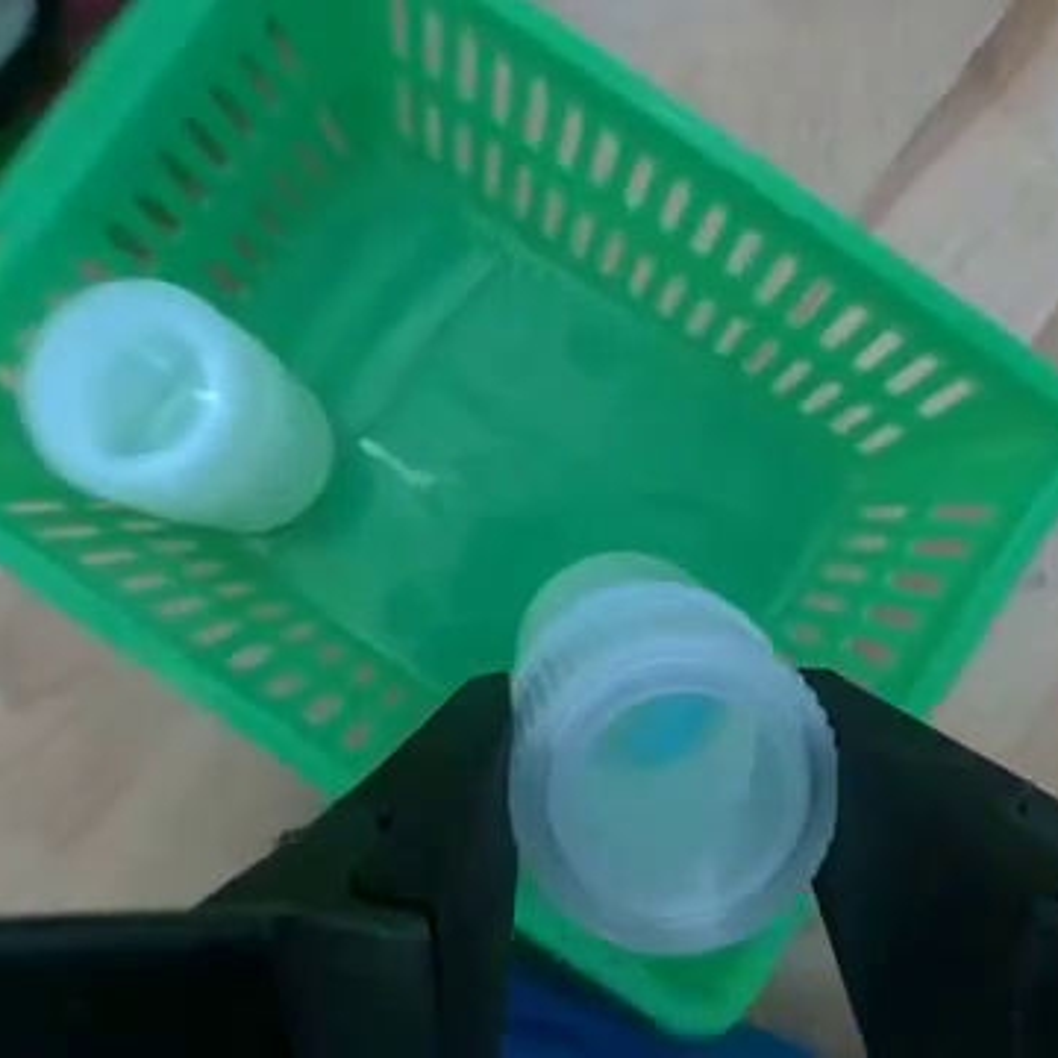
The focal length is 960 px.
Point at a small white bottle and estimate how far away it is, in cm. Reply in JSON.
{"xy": [180, 427], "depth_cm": 13.9}
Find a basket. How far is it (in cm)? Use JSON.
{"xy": [624, 357], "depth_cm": 20.3}
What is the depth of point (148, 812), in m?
0.20
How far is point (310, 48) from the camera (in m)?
0.17
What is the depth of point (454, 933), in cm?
6.7
